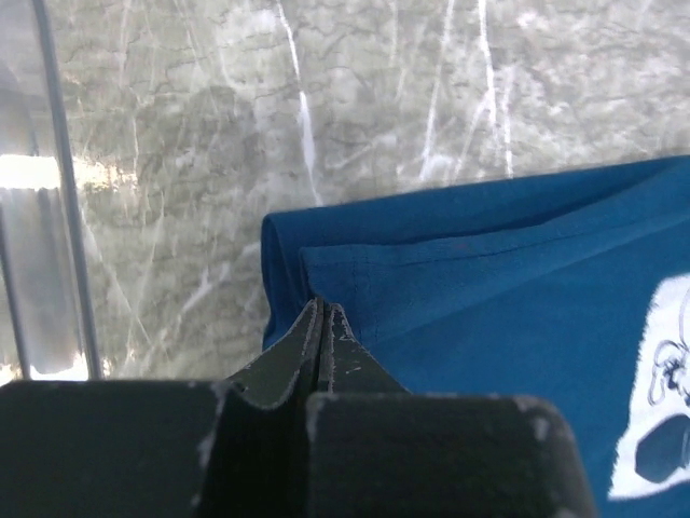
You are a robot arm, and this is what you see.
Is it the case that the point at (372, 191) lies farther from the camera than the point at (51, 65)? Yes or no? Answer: yes
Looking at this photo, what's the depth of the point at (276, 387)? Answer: The depth is 7.6 cm.
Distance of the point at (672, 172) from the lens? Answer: Somewhere near 26.2 cm.
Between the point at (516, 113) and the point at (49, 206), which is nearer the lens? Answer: Looks like the point at (49, 206).
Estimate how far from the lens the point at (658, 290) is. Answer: The point at (658, 290) sits about 28.3 cm away.
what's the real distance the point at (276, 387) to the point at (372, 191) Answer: About 13.5 cm.
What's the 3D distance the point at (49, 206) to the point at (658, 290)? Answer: I'd say 34.9 cm.
